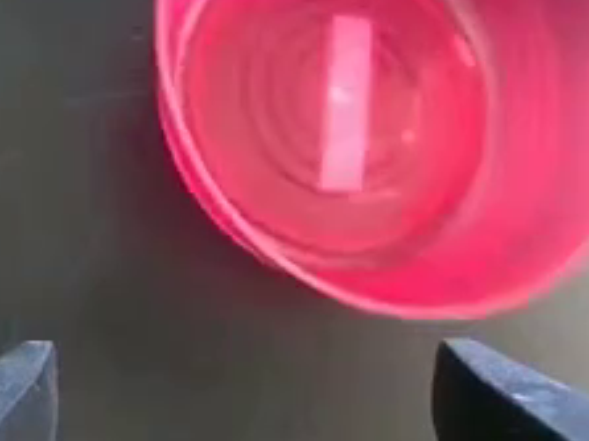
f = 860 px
How far is the point at (384, 352) from where the picture was taken? (in m) Answer in a sentence.

Relative to the camera, the point at (384, 352) sits at a depth of 0.230 metres.

Length of the straight line joining the point at (421, 183) and the point at (413, 389)? (in m) Answer in a sentence.

The direct distance between the point at (421, 183) and the point at (413, 389) works out to 0.055 metres.

depth of the point at (120, 30)
(in m) Answer in a sentence.

Along the camera's viewing axis, the point at (120, 30) is 0.217 metres out.

How far is the point at (151, 326) from me, looking through this camera? (in m) Answer in a sentence.

Judging by eye, the point at (151, 326) is 0.209 metres from the camera.

I need to know if the point at (260, 373) is closer than 0.091 metres to the camera.

no

